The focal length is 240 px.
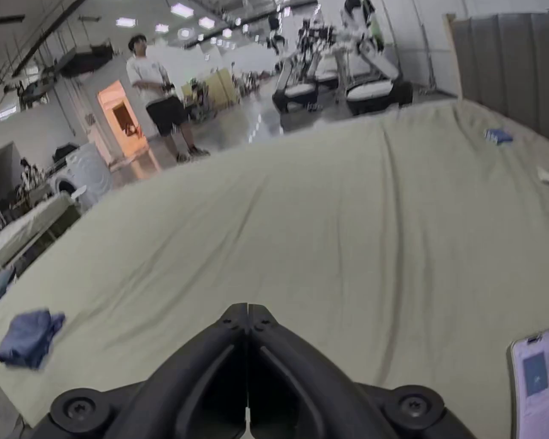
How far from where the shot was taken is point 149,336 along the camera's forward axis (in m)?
0.32

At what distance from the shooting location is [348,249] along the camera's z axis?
0.37m

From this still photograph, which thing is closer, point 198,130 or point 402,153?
point 402,153

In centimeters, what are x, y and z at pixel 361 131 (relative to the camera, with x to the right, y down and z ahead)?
(31.0, -29.8, 77.7)

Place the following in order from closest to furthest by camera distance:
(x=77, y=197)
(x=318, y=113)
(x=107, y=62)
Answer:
1. (x=77, y=197)
2. (x=318, y=113)
3. (x=107, y=62)

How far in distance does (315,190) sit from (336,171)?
3.76 inches

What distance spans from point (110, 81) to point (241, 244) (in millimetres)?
8356

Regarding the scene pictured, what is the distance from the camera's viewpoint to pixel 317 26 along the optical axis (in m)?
1.75

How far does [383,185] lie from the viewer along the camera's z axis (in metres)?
0.48

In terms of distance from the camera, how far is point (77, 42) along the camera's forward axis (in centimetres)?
454.6

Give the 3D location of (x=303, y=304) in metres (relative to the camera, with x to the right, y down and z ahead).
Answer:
(0.041, 0.113, 0.311)

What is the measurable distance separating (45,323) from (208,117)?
7.11 meters

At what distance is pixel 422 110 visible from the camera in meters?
0.79

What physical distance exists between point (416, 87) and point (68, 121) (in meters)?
9.02

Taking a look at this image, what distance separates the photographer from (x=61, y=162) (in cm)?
195.8

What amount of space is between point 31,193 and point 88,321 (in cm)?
324.8

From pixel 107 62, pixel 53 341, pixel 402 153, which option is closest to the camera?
pixel 53 341

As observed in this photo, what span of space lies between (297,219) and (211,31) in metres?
8.49

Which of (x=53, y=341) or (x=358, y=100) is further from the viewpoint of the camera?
(x=358, y=100)

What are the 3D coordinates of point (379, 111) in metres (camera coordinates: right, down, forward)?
(1.065, -1.041, 2.134)

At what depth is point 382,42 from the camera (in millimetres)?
1928

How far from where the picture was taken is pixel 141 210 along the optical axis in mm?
783
